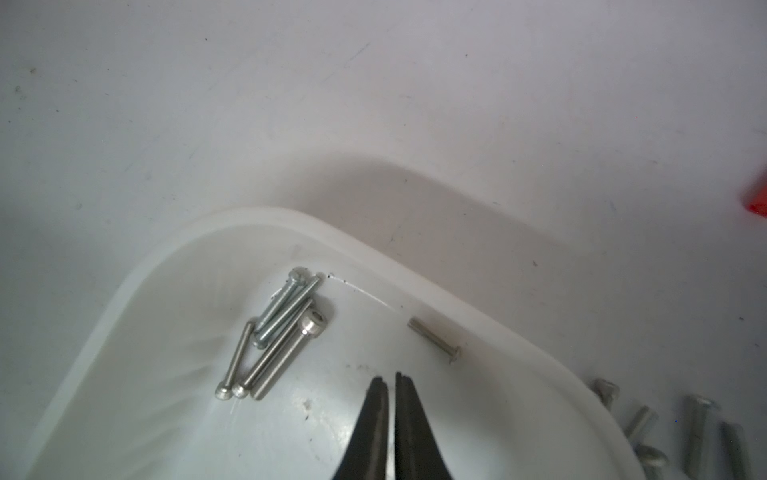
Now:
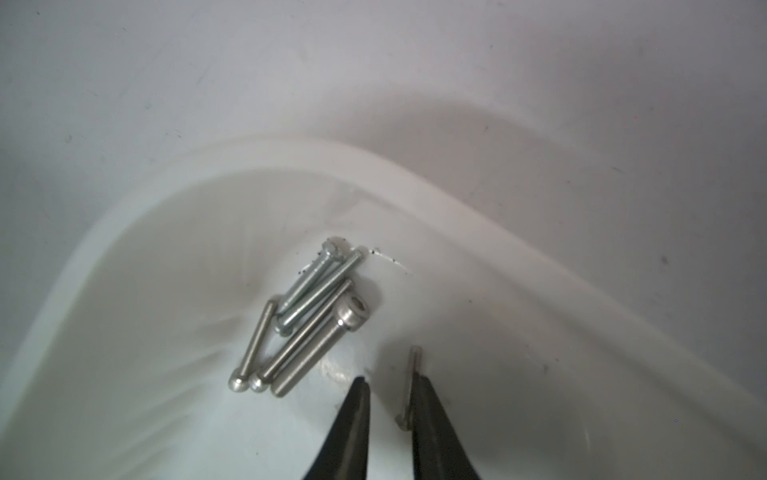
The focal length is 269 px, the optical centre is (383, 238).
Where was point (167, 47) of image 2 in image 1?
[165, 132]
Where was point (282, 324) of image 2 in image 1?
[259, 339]
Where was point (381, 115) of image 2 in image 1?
[330, 174]
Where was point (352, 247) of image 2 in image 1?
[313, 274]
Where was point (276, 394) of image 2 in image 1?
[255, 398]
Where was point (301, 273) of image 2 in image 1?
[273, 297]
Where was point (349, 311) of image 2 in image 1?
[311, 322]
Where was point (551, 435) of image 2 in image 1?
[469, 404]
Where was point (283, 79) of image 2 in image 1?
[256, 152]
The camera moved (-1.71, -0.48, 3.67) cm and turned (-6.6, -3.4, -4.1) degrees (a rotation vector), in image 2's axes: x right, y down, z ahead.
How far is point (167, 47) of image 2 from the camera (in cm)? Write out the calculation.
Same point in image 1: (165, 132)
Lens distortion: small, but non-square pixels can throw off triangulation
Depth by eye ≈ 12.3 cm
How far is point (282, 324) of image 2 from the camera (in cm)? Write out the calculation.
Same point in image 1: (259, 339)
Lens distortion: small
Without the rotation = (259, 339) rotated by (6.6, 3.4, 4.1) degrees = (276, 295)
Shift in y = 295 - 324 = -29 px
Pixels from centre = 295 - 238 = 57 px
Depth = (focal length * move down - pixels from centre * move ahead) / shift = (269 * (-0.48) - 57 * 3.67) / (-29) = (-129.12 - 209.19) / (-29) = -338.31 / (-29) = 11.7 cm
